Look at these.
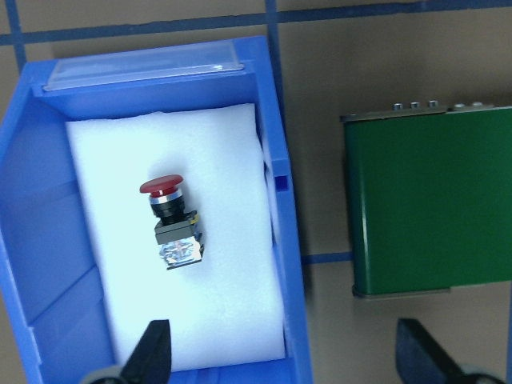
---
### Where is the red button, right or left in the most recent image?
left

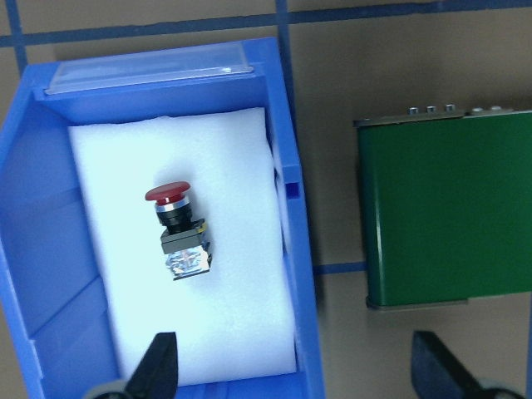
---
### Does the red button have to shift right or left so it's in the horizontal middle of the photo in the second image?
right

